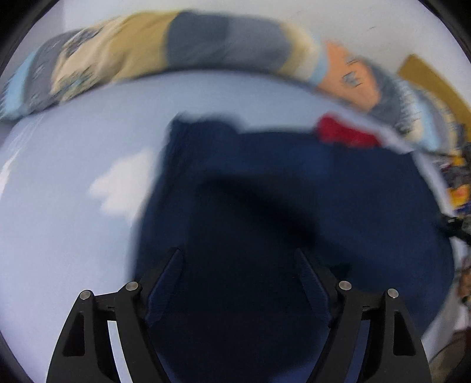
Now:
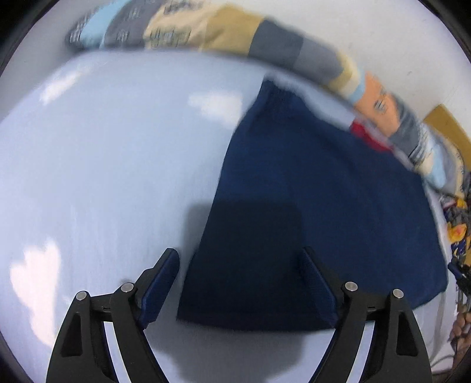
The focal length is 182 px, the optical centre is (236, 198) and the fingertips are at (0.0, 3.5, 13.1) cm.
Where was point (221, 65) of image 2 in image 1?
[137, 97]
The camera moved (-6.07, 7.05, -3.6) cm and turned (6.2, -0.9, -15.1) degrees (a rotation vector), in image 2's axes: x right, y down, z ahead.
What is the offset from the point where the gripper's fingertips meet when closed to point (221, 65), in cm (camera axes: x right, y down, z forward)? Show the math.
In image 1: (137, 97)
Lens distortion: too large to triangulate
Estimated depth ≈ 22.3 cm
Right of the camera ≈ -2.3 cm
Down from the camera ≈ -20.3 cm
From the fingertips = (right, down, depth) - fingertips = (-2.3, -20.3, 22.3) - (0.0, 3.5, 13.1) = (-2.3, -23.8, 9.2) cm
Would the fingertips close on that exact spot? no
